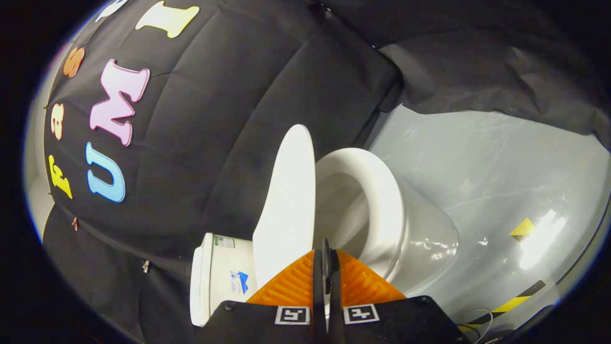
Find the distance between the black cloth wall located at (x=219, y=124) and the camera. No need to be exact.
747 mm
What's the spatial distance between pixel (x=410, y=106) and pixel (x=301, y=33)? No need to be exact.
771 mm
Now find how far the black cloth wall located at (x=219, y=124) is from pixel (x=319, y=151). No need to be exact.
494 mm
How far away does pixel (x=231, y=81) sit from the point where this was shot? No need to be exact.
663 mm
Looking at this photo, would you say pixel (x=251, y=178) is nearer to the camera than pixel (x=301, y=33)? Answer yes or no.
no
